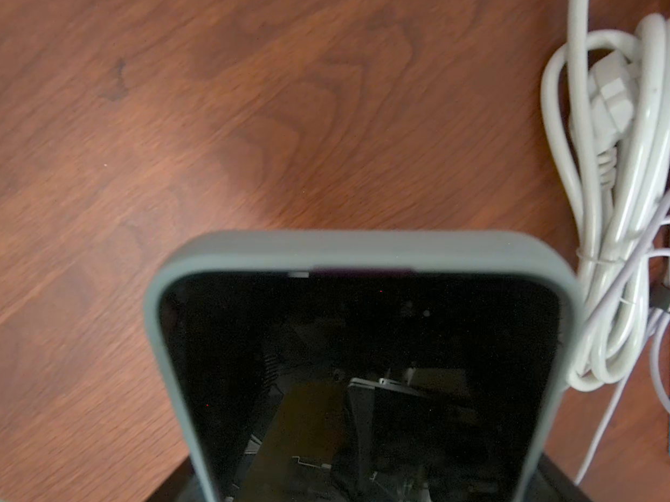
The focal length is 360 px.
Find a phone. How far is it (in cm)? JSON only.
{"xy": [352, 427], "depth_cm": 8.0}
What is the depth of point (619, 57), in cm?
15.3
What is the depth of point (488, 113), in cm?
16.8
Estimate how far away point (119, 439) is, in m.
0.177
